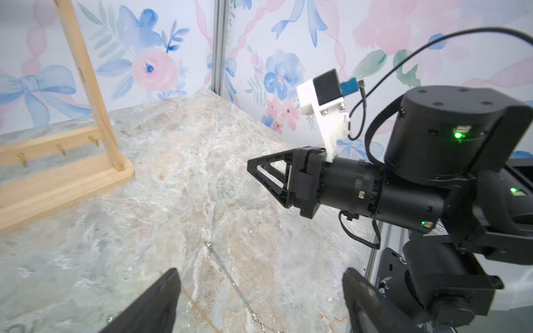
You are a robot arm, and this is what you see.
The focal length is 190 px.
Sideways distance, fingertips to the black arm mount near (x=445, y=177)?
Right 6 in
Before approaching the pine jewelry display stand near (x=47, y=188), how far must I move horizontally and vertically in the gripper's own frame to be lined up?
Left 14 in; down 3 in
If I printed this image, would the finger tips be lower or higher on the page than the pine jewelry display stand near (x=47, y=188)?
Lower
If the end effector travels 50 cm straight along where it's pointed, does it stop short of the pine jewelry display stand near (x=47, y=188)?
No
